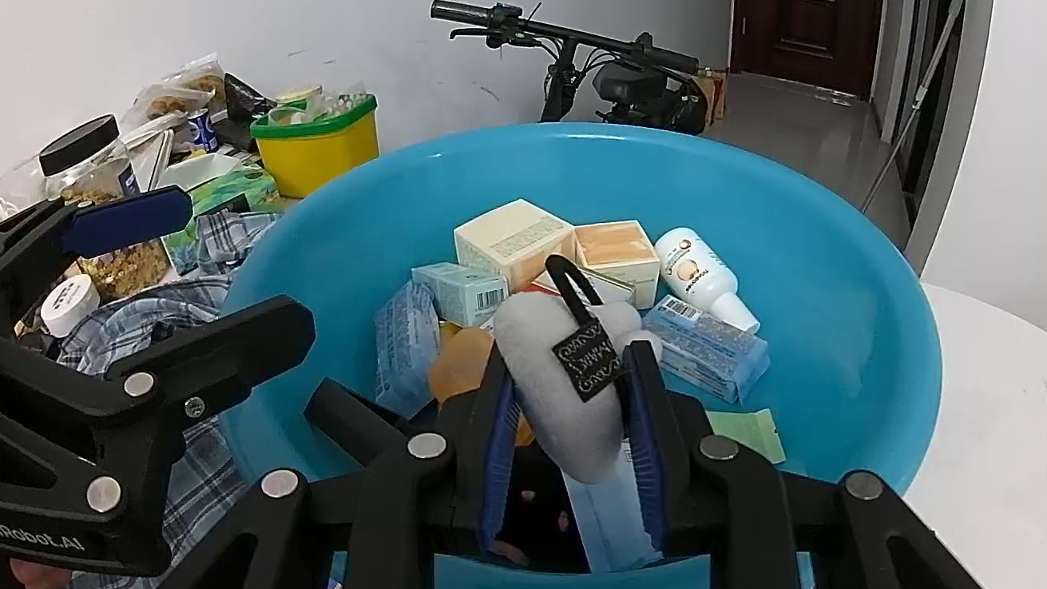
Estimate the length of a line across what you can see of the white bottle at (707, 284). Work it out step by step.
Physical size ≈ 3.4 cm
Edge pixels: (688, 302), (727, 267)
Size in pixels = √((727 - 688)² + (302 - 267)²) = 52 px
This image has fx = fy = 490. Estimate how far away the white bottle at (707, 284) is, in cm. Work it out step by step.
Distance = focal length × physical size / size in pixels = 490 × 3.4 / 52 = 32.0 cm
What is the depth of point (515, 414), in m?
0.101
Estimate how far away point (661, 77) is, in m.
1.253
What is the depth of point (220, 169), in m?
0.406
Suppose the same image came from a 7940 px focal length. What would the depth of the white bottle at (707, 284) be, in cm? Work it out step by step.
Distance = focal length × physical size / size in pixels = 7940 × 3.4 / 52 = 519.2 cm
